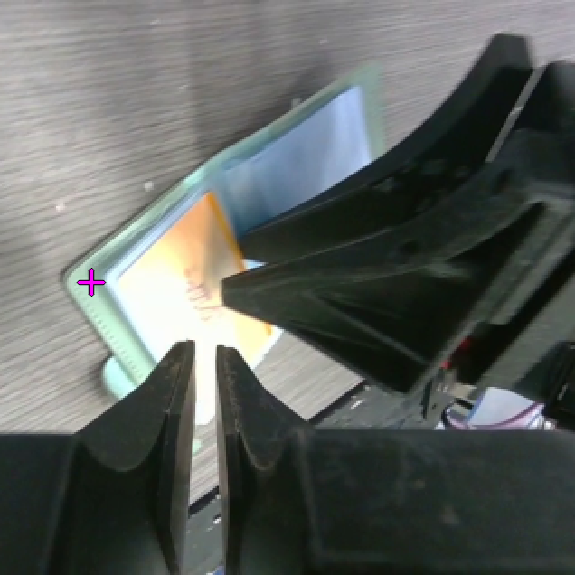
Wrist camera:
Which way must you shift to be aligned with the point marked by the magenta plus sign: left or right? left
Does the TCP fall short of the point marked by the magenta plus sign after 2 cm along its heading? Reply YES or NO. YES
